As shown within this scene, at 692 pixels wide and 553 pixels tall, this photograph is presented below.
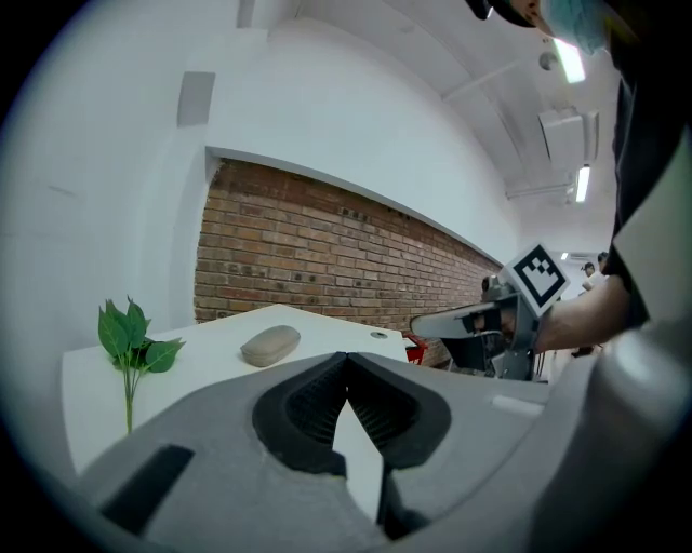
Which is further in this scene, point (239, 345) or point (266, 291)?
point (266, 291)

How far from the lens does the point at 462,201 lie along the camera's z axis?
128.4cm

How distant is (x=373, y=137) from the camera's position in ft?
2.618

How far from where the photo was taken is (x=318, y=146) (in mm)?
668

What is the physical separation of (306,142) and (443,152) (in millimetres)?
1255

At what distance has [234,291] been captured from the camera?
2.284ft

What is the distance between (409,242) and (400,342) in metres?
0.848

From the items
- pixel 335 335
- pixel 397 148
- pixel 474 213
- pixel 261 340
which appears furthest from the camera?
pixel 474 213

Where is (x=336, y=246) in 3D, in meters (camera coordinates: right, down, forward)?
(-0.050, -0.158, 0.919)

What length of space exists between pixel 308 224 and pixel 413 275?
869 mm

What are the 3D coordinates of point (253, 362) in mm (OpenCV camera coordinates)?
(-194, 186, 294)

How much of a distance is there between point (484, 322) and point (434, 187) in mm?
1279

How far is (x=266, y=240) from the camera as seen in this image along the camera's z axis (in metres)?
0.749

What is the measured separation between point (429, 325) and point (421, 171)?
48.40 inches

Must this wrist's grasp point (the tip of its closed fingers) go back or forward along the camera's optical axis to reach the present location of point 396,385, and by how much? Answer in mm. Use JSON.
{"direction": "back", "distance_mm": 44}

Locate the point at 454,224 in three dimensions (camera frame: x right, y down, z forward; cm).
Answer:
(94.0, -43.6, 122.8)

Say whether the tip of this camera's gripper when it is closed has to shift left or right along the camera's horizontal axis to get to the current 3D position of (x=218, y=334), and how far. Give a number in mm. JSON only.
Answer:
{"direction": "left", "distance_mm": 355}

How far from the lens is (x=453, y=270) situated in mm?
1512

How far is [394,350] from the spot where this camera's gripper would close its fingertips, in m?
0.434

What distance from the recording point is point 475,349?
170 millimetres

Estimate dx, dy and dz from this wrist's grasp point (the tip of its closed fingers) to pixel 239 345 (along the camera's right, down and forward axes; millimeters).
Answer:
(-273, 124, 239)

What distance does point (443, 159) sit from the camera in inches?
44.37

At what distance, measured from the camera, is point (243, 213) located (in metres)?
0.687

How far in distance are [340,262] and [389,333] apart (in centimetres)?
48.0

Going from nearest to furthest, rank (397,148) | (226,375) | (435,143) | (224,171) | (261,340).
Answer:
(226,375) → (261,340) → (224,171) → (397,148) → (435,143)

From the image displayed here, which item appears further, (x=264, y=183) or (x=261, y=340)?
(x=264, y=183)

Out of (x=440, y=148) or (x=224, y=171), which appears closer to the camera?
(x=224, y=171)
